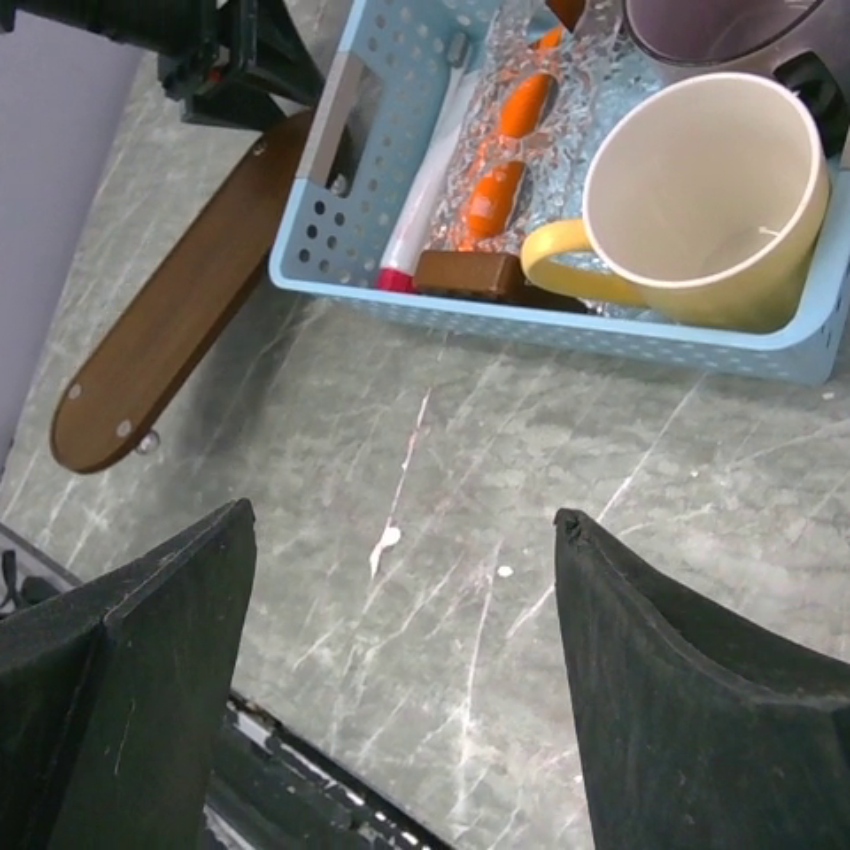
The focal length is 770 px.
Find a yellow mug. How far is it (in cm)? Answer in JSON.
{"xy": [705, 186], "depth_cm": 31.5}
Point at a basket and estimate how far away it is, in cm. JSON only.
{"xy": [340, 211], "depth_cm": 45.3}
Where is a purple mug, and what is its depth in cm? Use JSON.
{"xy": [794, 43], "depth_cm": 27.9}
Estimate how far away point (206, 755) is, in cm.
11.8
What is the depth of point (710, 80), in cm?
26.9
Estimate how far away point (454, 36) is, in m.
0.484
